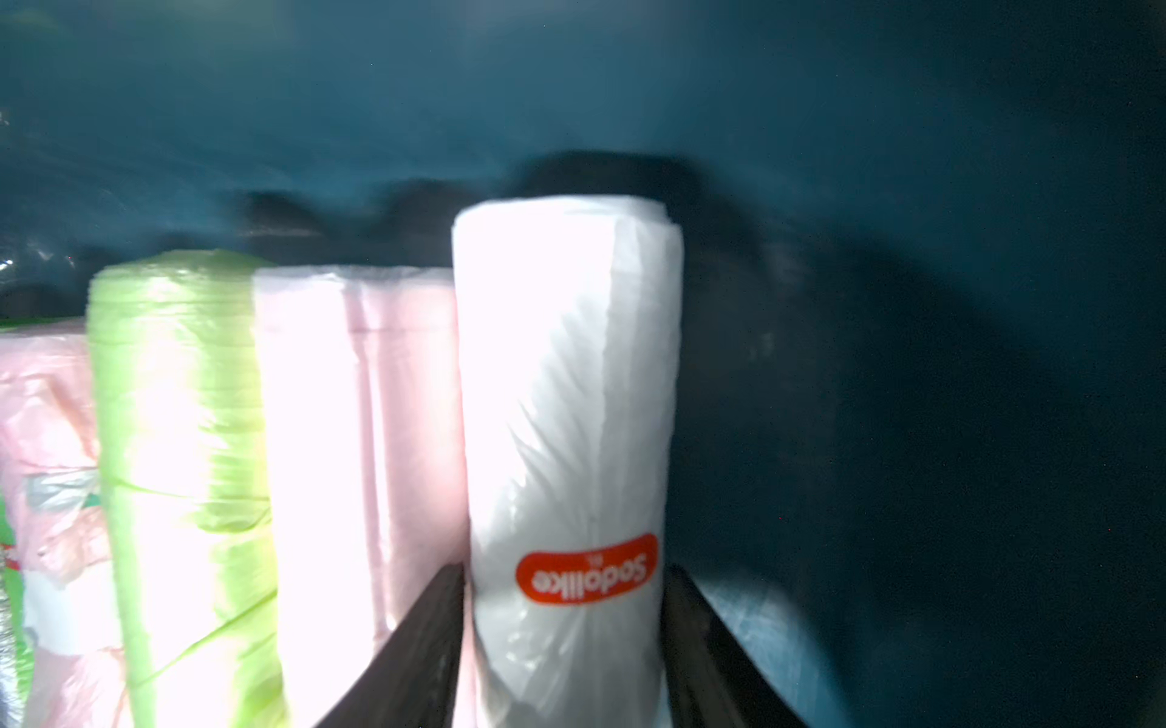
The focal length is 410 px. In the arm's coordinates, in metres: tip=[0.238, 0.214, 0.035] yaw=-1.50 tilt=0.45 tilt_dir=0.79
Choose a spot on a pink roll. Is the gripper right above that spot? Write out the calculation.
Pink roll: pixel (360, 410)
Going straight down, the gripper lands at: (567, 590)
Error right in the picture ≈ -0.034 m
Error up in the picture ≈ 0.043 m
Picture right, in the arm's axes = (cos(yaw), sin(yaw)) = (cos(-1.50), sin(-1.50)) = (0.071, -0.997)
Picture up, in the arm's axes = (-sin(yaw), cos(yaw)) = (0.997, 0.071)
Move = error right × picture right + error up × picture up = -0.034 × (0.071, -0.997) + 0.043 × (0.997, 0.071) = (0.040, 0.037) m
Goal = tip + move = (0.238, 0.214) + (0.040, 0.037) = (0.278, 0.251) m
Distance to move = √(0.040² + 0.037²) = 0.054 m
Lined up (within 0.02 m)? 0.054 ≥ 0.02, so no
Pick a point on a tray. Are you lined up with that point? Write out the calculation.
Tray: pixel (883, 315)
Going straight down, the gripper lands at: (567, 590)
Error right in the picture ≈ 0.062 m
Error up in the picture ≈ 0.060 m
Picture right, in the arm's axes = (cos(yaw), sin(yaw)) = (cos(-1.50), sin(-1.50)) = (0.071, -0.997)
Picture up, in the arm's axes = (-sin(yaw), cos(yaw)) = (0.997, 0.071)
Move = error right × picture right + error up × picture up = 0.062 × (0.071, -0.997) + 0.060 × (0.997, 0.071) = (0.064, -0.058) m
Goal = tip + move = (0.238, 0.214) + (0.064, -0.058) = (0.302, 0.156) m
Distance to move = √(0.064² + (-0.058)²) = 0.086 m
Lined up (within 0.02 m)? 0.086 ≥ 0.02, so no
